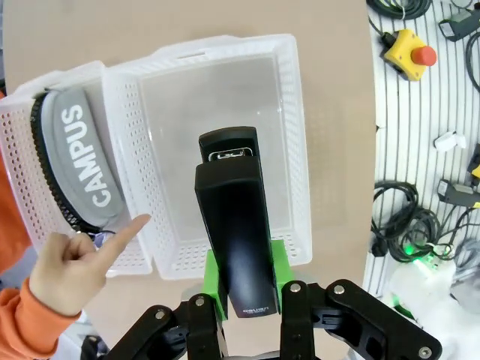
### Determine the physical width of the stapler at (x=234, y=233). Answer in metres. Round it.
About 0.03 m, judging by the image.

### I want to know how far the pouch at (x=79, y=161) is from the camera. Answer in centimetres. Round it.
33 cm from the camera.

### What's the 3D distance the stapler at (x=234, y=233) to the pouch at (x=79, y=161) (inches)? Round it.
I get 12 in.

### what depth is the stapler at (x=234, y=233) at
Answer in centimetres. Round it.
The depth is 12 cm.

